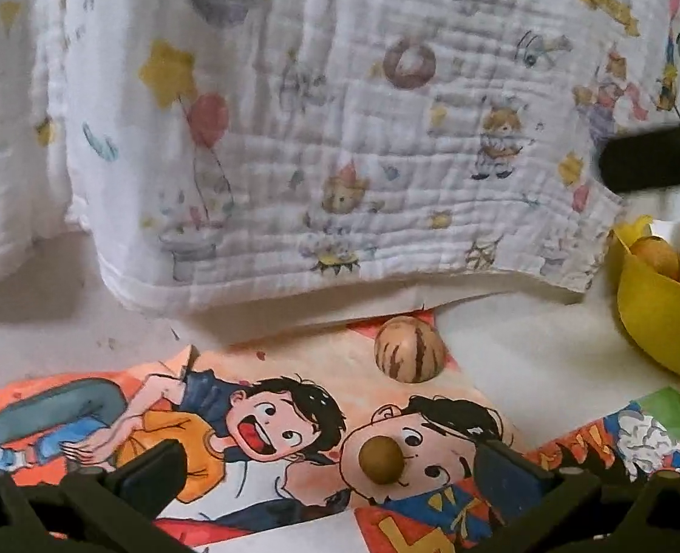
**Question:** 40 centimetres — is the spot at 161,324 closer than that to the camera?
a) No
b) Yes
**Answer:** b

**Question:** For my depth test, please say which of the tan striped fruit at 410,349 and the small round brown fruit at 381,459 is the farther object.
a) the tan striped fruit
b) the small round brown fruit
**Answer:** a

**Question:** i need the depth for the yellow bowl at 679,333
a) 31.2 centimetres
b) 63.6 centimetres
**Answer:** a

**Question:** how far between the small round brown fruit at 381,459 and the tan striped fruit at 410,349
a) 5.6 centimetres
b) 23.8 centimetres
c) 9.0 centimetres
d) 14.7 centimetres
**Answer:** c

